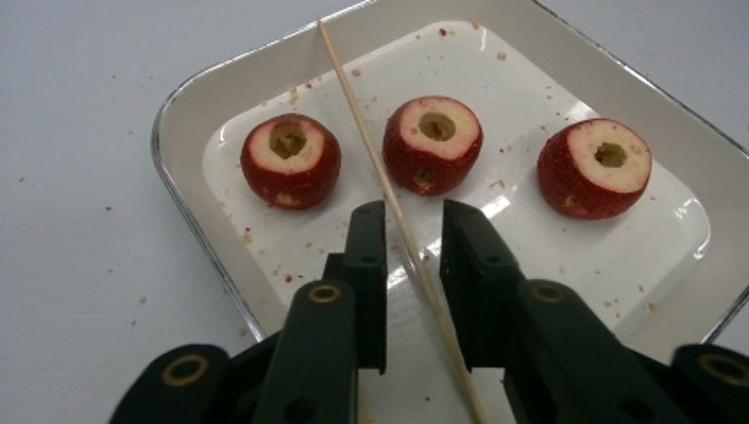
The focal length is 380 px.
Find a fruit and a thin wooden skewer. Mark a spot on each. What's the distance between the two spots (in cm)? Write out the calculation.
Fruit: pixel (594, 158), depth ≈ 11.2 cm
Thin wooden skewer: pixel (394, 198), depth ≈ 11.9 cm
Difference across the image ≈ 6.0 cm
Depth difference = 11.9 − 11.2 = 0.7 cm
Straight-line distance = √(difference across the image² + depth difference²) = √(6.0² + 0.7²) = 6.0 cm
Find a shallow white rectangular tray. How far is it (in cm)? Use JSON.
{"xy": [650, 264], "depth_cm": 11.8}
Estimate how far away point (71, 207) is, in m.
0.121
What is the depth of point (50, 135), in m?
0.133
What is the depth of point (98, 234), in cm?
11.7
